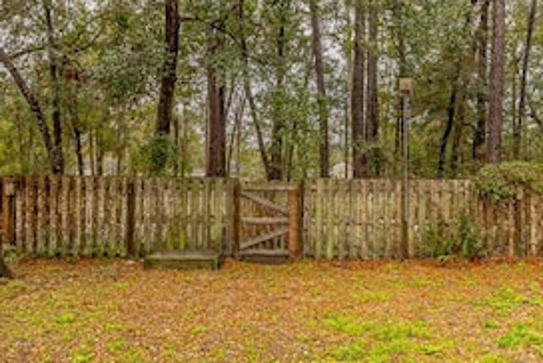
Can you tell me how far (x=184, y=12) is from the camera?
9764mm

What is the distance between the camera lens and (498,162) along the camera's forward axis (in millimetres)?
9036

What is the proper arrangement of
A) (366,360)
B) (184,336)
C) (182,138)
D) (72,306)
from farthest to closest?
(182,138)
(72,306)
(184,336)
(366,360)

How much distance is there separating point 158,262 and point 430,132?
9.16m

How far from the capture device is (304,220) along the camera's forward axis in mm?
8432

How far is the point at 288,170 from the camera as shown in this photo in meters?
14.5

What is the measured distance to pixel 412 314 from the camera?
16.6ft

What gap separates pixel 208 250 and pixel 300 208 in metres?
1.68

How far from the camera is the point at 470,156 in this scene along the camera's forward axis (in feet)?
42.5

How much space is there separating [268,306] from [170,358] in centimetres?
172

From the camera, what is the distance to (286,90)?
890 cm

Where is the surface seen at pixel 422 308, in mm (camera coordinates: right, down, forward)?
(1662, 1379, 5313)

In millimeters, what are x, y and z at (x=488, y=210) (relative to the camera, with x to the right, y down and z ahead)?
(3730, 491, 8243)

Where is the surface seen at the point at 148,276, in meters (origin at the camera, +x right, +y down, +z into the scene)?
(-1.70, 1.34, 7.15)

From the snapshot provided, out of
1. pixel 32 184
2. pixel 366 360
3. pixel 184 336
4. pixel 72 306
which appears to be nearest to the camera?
pixel 366 360

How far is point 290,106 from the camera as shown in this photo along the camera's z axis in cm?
863

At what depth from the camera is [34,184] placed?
8464 mm

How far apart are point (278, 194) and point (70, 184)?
345 centimetres

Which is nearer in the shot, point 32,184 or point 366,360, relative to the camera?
point 366,360

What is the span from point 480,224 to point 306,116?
11.5 ft

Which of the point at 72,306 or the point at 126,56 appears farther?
the point at 126,56

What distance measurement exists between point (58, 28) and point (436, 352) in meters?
10.4

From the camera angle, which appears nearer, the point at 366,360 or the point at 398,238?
the point at 366,360
